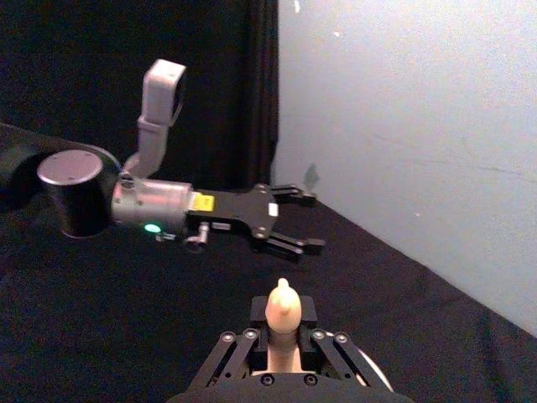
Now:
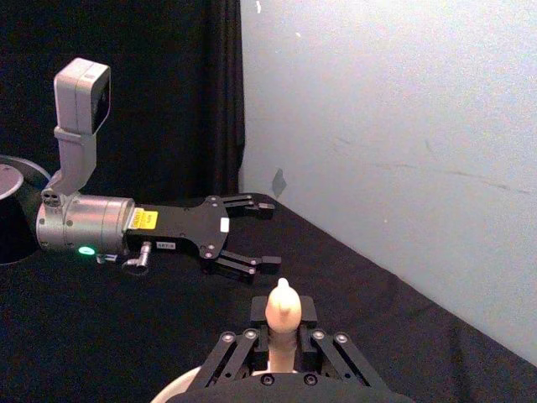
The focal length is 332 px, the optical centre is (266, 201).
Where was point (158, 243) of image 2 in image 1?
[213, 224]
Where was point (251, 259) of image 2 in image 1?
[298, 240]
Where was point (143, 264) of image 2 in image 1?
[203, 240]
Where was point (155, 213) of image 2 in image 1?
[212, 197]
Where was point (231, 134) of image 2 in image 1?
[265, 129]
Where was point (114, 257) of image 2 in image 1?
[172, 236]
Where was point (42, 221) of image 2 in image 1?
[118, 200]
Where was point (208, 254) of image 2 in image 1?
[260, 235]
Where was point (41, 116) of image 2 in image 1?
[93, 109]
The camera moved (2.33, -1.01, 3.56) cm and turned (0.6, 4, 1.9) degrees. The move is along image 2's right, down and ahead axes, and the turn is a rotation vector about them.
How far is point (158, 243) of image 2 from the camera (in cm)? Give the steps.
In image 1: (213, 224)
Lens distortion: small
Corrected for the turn = (213, 224) rotated by (-0.6, -4, -1.9) degrees = (190, 230)
Parallax in x = 190 - 158 = 32 px
Pixels from centre = 190 - 266 = -76 px
Depth = (focal length × move right - pixels from centre × move ahead) / parallax = (332 × 2.33 - (-76) × 3.56) / 32 = (773.56 - (-270.56)) / 32 = 1044.12 / 32 = 32.6 cm
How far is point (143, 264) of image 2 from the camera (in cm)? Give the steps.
In image 1: (203, 240)
Lens distortion: small
Corrected for the turn = (203, 240) rotated by (-0.6, -4, -1.9) degrees = (180, 247)
Parallax in x = 180 - 143 = 37 px
Pixels from centre = 180 - 266 = -86 px
Depth = (focal length × move right - pixels from centre × move ahead) / parallax = (332 × 2.33 - (-86) × 3.56) / 37 = (773.56 - (-306.16)) / 37 = 1079.72 / 37 = 29.2 cm
